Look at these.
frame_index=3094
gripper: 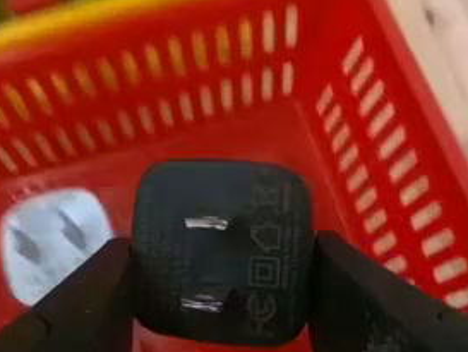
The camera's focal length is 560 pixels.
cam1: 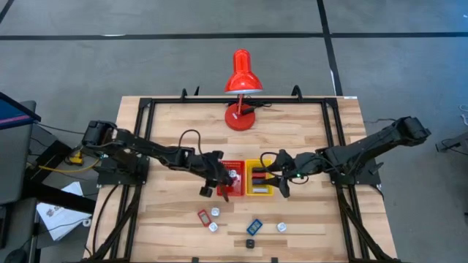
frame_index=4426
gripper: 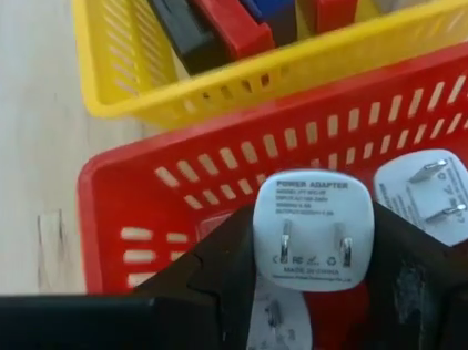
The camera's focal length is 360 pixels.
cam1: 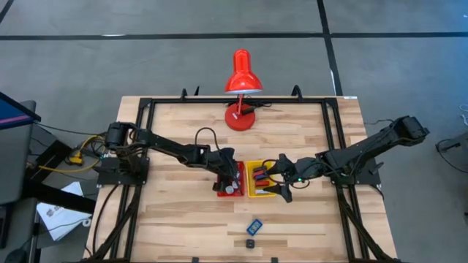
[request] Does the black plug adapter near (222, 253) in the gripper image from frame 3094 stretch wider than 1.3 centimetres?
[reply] yes
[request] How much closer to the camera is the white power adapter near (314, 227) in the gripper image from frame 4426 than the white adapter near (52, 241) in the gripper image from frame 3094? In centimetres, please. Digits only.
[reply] 6.1
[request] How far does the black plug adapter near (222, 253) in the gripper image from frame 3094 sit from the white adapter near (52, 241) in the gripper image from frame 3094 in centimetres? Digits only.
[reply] 6.9
